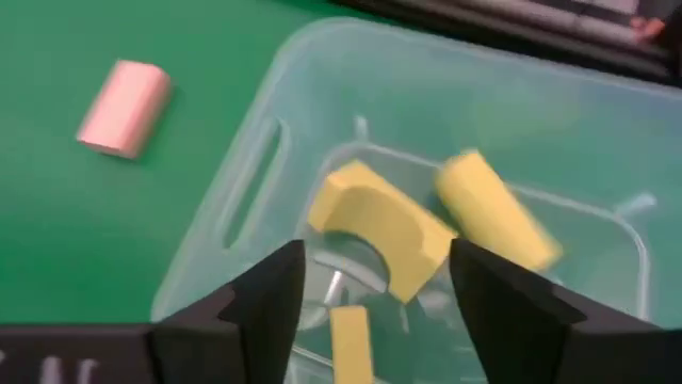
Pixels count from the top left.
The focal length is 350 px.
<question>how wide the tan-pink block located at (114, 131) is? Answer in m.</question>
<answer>Looks like 0.035 metres.</answer>
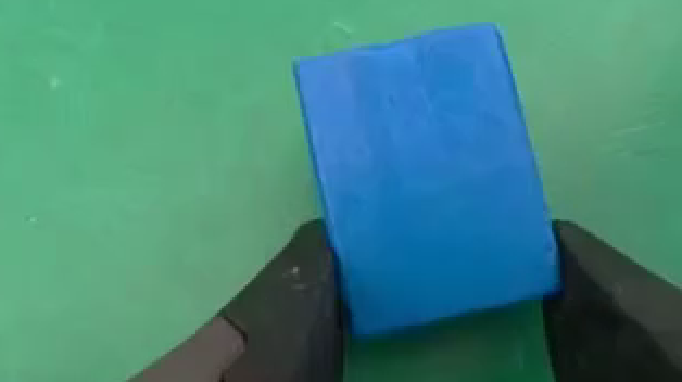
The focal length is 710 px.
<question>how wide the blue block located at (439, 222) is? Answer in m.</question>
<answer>Looks like 0.029 metres.</answer>
